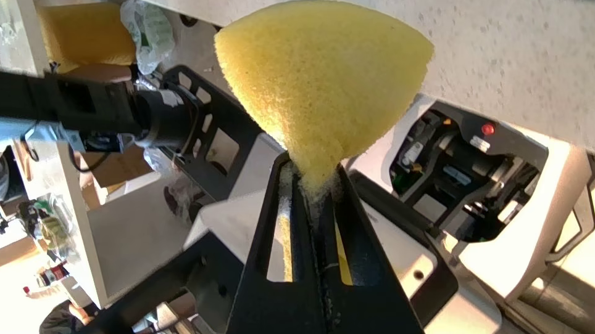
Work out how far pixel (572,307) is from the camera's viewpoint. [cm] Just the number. 118.8
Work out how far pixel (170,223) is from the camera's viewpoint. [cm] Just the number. 190.3
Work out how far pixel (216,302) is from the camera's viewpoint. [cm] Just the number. 29.1
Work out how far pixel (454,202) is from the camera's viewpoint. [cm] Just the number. 101.6
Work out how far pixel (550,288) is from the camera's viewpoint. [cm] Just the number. 121.3
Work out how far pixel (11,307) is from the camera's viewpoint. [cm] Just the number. 313.8
